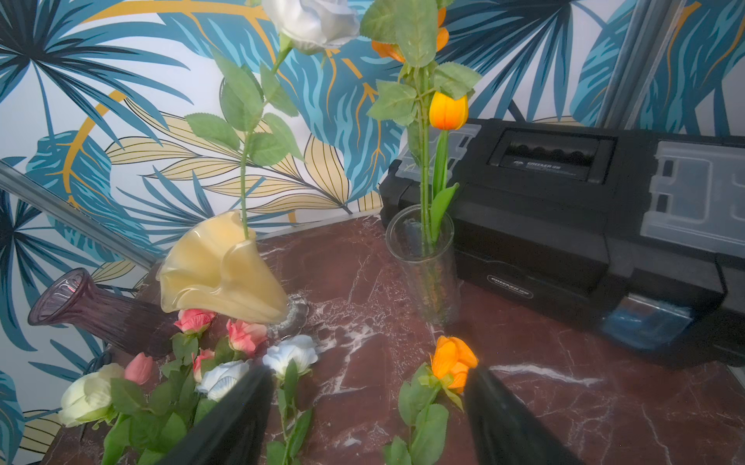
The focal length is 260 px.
**Question:** To slide the cream-yellow vase away from the marble, which way should I push it, right or left, from the camera's view?
**Answer:** left

**Question:** Does a tool sliding straight from the marble to the cream-yellow vase move toward the image's left edge?
**Answer:** yes

**Question:** Pulled directly away from the camera, would the cream-yellow vase lead the way ahead of the white rose at (319, 23)?
**Answer:** yes

**Question:** If the white rose at (319, 23) and the marble swapped places, would the white rose at (319, 23) look bigger to the camera afterward?
**Answer:** no

